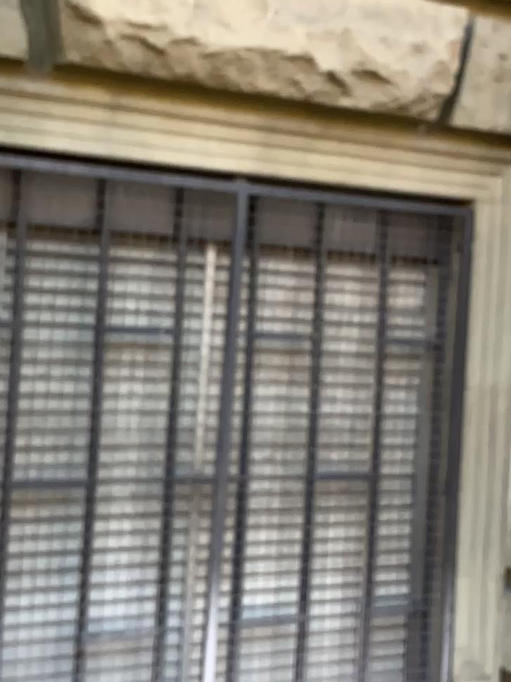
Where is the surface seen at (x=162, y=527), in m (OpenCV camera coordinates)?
(-0.23, 0.47, 2.89)

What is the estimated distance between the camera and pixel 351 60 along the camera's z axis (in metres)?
2.65

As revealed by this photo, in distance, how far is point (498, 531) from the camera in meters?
3.08

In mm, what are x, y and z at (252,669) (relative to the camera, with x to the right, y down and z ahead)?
(-8, 860, 3019)

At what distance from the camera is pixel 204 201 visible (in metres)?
2.81

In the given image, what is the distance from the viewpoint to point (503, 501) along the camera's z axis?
3.07 metres

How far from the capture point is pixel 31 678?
8.90ft

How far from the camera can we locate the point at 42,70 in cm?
246

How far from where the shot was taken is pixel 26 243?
2.65 metres

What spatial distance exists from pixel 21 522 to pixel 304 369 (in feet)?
2.71

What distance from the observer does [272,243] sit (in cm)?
292

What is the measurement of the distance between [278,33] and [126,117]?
398mm

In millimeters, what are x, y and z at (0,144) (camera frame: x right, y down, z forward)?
(-559, -432, 2497)

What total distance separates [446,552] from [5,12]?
1.86 meters

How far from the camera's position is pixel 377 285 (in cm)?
308
